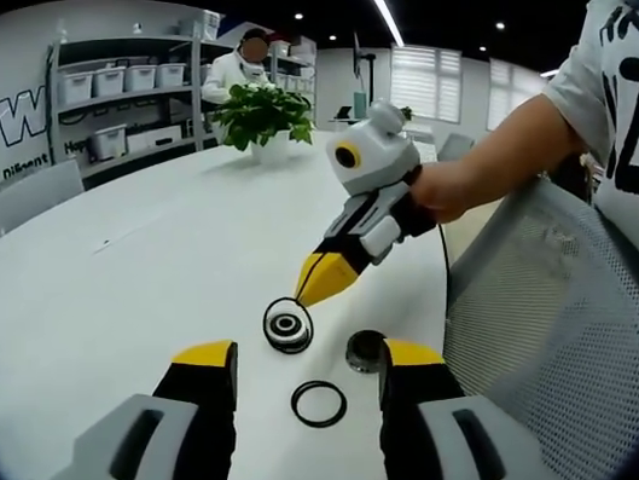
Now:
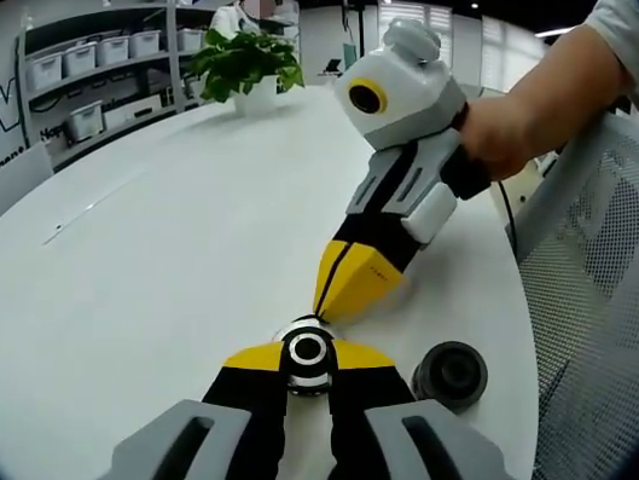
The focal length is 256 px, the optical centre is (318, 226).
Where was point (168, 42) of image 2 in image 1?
[192, 76]
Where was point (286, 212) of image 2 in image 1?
[287, 251]
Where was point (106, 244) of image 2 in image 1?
[155, 260]
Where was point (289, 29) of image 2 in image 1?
[305, 70]
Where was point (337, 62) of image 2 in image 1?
[348, 109]
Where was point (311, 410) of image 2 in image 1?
[287, 358]
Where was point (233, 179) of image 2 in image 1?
[251, 223]
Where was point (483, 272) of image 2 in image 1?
[415, 297]
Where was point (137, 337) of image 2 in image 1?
[185, 318]
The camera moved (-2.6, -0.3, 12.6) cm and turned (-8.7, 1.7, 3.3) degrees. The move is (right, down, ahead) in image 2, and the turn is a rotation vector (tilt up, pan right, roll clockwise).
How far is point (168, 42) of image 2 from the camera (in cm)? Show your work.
In image 1: (192, 76)
Lens distortion: too large to triangulate
Estimated depth: about 153.3 cm
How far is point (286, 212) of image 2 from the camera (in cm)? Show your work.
In image 1: (287, 251)
Lens distortion: small
Corrected for the turn = (287, 251) rotated by (8.7, -1.7, -3.3) degrees = (280, 214)
Parallax in x = 280 - 286 = -6 px, too small to triangulate
Estimated depth: about 26.4 cm
